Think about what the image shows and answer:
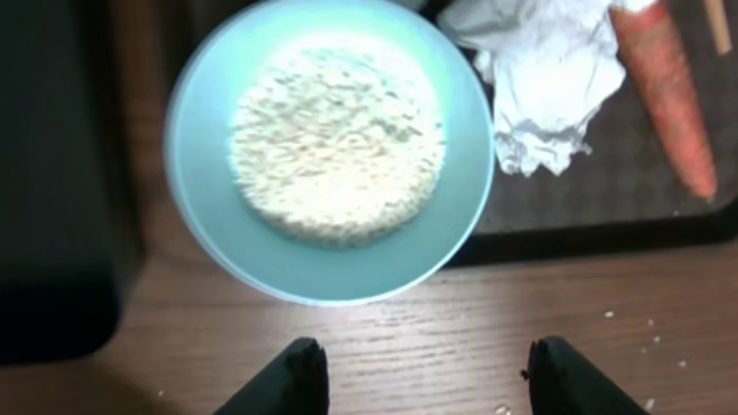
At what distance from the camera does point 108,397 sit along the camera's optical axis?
27.9 cm

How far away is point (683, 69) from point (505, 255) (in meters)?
0.12

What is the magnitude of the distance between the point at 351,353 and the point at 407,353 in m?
0.03

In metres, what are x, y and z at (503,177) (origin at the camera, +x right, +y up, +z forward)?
(0.065, 0.015, 0.249)

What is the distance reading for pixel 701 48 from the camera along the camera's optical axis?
23.4 cm

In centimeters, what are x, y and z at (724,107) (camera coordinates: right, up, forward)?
(17.6, 4.9, 24.2)

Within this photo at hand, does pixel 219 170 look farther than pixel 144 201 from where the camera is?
No

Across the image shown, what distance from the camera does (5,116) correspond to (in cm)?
23.7

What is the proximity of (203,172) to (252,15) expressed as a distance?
0.07 m

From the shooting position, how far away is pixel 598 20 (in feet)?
0.66

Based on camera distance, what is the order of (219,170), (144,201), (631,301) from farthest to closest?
1. (631,301)
2. (144,201)
3. (219,170)

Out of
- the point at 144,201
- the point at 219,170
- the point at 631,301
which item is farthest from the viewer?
the point at 631,301

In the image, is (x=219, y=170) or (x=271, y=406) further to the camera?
(x=219, y=170)

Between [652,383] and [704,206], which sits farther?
[652,383]

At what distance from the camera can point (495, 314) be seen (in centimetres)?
27.3

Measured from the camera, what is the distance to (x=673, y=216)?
25.8 cm

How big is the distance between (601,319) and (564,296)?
2.6 cm

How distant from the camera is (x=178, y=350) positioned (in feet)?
0.90

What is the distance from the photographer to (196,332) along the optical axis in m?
0.27

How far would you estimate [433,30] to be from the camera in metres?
0.18

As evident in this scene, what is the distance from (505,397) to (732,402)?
0.14 metres

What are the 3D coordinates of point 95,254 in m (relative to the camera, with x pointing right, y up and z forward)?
(-0.124, -0.021, 0.256)

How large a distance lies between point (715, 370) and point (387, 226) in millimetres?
212
